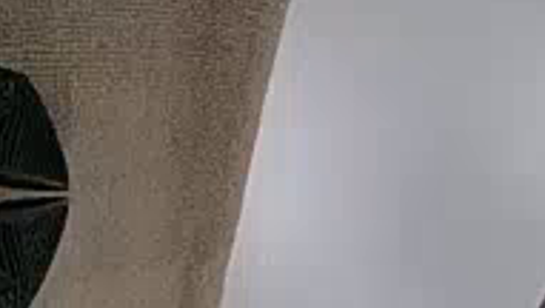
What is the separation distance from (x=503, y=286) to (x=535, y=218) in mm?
73

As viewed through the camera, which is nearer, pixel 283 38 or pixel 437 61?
pixel 283 38

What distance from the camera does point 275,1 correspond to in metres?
0.235

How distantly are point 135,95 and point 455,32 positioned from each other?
0.171 m

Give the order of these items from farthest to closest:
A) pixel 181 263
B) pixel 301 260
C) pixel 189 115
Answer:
pixel 301 260, pixel 181 263, pixel 189 115

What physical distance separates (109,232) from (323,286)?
0.512 feet

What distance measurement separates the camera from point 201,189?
10.42 inches

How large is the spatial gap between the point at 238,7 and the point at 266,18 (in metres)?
0.013

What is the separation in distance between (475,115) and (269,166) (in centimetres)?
14.5

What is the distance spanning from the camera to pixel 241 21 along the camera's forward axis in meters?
0.233

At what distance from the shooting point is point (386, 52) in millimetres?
292

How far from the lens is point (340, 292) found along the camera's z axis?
0.380 metres

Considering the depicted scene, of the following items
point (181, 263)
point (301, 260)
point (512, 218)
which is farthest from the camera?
point (512, 218)

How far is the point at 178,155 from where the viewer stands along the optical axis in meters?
0.251

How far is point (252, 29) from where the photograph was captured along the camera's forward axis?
237 mm

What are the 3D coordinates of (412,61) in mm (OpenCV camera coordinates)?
(69, -45, 306)

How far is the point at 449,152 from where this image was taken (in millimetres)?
367

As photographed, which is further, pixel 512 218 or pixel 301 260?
pixel 512 218

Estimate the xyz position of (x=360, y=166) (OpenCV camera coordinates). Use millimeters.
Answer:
(47, 7, 326)

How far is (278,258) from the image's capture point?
325mm

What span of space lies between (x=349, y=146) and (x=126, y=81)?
12.9 centimetres

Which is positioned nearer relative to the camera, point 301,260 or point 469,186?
point 301,260

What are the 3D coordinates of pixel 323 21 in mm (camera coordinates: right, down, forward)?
(21, -55, 261)
